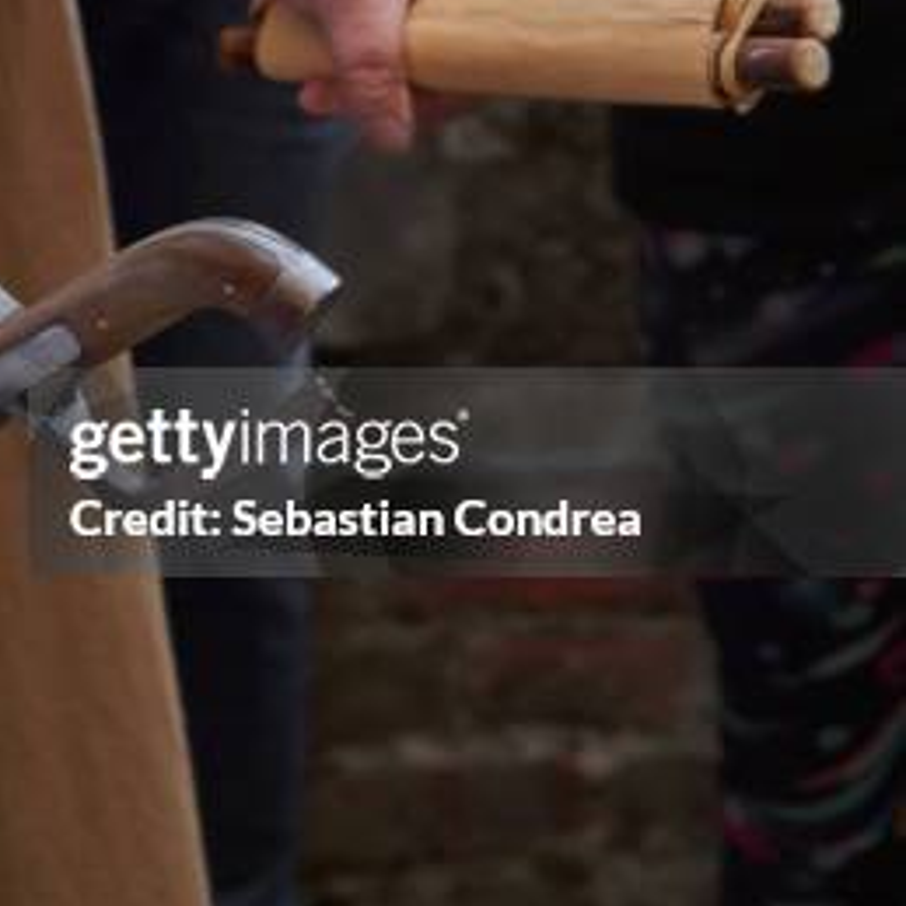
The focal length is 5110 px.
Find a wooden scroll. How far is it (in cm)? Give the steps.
Pixel: (585, 36)
Endpoints: (222, 43), (837, 29)
Size in the image = √((837 − 222)² + (43 − 29)²) = 615 px
Physical size ≈ 23.9 cm
Distance from the camera = focal length × physical size ÷ size in the image = 5110 × 23.9 ÷ 615 = 198.6 cm
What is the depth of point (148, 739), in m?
2.347
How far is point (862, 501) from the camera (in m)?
2.650
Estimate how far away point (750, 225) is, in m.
2.684
